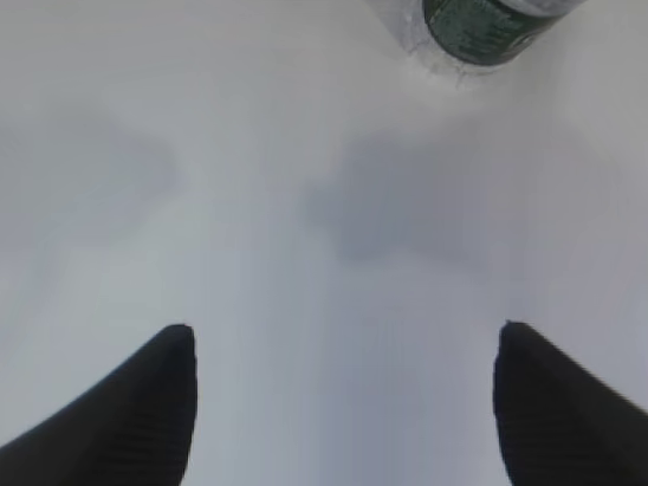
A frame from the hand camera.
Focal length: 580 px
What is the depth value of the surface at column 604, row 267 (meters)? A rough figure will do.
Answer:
roughly 0.31 meters
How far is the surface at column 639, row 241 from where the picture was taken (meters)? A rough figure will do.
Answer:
roughly 0.32 meters
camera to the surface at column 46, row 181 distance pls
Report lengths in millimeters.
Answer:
roughly 271 millimeters
